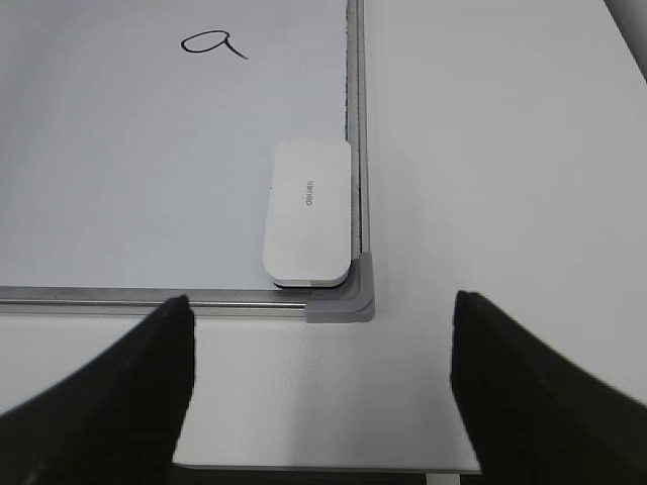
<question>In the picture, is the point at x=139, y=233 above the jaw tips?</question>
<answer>yes</answer>
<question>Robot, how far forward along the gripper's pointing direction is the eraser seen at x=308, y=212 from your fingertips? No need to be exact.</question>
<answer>23 centimeters</answer>
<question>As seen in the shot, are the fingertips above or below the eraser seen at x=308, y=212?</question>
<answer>below</answer>
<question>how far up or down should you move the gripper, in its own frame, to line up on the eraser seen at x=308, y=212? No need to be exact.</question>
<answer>7 centimeters down</answer>
